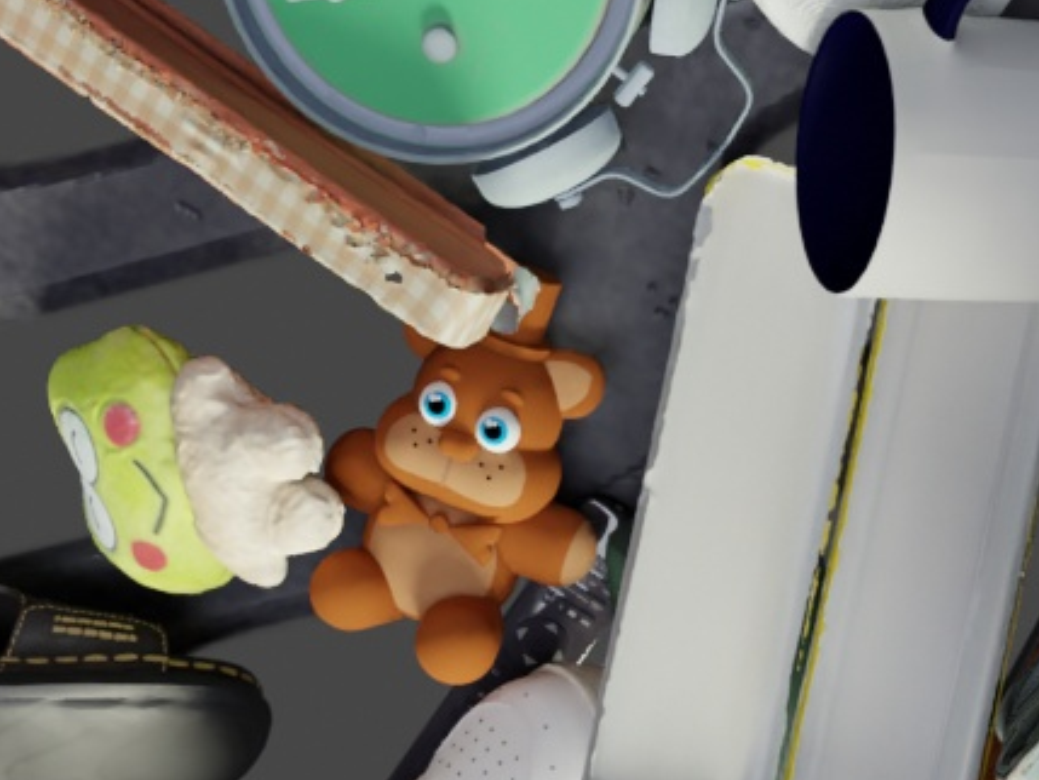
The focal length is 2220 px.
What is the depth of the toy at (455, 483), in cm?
71.2
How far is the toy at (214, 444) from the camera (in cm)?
71.7
